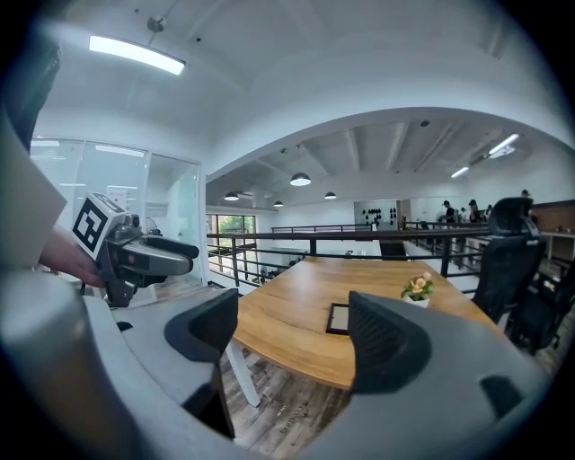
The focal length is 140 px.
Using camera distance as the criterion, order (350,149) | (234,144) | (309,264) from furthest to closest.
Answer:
(350,149)
(234,144)
(309,264)

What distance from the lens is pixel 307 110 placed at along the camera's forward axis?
4.267 ft

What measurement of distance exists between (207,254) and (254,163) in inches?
130.21

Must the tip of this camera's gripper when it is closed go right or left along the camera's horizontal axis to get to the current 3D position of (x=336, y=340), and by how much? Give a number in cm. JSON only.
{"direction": "right", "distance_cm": 13.7}

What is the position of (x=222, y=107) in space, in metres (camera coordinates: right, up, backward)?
(-1.258, 2.213, -1.888)

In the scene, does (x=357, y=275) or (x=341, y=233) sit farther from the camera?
(x=341, y=233)

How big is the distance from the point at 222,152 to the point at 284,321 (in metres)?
2.676

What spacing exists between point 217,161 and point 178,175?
99.1cm

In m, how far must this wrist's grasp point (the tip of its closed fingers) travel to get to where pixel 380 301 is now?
0.074

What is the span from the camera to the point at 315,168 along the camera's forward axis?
4954mm

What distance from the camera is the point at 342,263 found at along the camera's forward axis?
0.989m

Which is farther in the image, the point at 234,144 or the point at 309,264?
the point at 234,144

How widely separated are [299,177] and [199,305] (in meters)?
3.236

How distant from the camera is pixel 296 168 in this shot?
496.8 centimetres

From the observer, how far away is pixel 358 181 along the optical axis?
5.328 m

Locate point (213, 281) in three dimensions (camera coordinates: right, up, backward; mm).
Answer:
(-1476, -1070, -2310)

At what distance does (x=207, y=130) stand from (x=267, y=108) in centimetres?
147.0

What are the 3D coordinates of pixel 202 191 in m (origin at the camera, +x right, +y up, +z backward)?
(-1.633, 0.643, -2.245)

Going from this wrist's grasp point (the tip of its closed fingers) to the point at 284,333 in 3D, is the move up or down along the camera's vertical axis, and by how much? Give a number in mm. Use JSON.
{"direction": "down", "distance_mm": 271}

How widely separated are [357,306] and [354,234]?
1.215 meters

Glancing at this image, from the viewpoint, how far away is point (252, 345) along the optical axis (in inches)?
11.62

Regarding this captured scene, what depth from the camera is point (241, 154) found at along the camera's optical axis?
1.842 m

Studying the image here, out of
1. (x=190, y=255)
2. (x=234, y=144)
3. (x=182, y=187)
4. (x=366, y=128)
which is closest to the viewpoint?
(x=190, y=255)

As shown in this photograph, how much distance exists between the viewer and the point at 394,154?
3.460 meters

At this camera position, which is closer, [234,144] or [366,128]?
[234,144]

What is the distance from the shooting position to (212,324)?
0.054 m

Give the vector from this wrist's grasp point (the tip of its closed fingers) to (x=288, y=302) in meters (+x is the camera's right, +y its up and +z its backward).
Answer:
(0.002, -0.266, -0.418)
